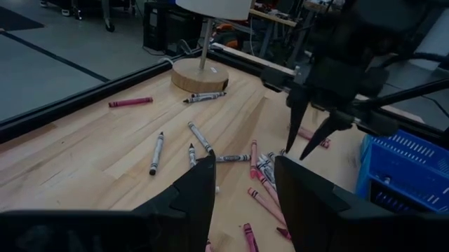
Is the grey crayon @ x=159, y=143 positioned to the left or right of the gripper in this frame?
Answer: left
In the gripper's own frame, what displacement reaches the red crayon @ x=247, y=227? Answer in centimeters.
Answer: right: 1.5 centimeters; down: 15.0 centimeters; forward: 11.9 centimeters
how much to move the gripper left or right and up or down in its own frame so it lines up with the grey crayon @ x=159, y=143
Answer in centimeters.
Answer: left: 11.4 centimeters; down: 8.8 centimeters
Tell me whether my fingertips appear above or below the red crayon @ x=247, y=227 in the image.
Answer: above
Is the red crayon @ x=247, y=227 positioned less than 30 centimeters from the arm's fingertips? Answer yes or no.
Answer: yes
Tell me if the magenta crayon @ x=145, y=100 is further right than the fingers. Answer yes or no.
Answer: no
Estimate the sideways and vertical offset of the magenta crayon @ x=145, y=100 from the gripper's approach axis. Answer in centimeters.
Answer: left: 16.9 centimeters; down: 4.6 centimeters
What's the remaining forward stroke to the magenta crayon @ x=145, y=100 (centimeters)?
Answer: 34.0 centimeters
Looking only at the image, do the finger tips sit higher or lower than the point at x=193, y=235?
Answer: higher
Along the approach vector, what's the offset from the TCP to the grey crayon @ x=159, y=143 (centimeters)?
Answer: 22.6 centimeters
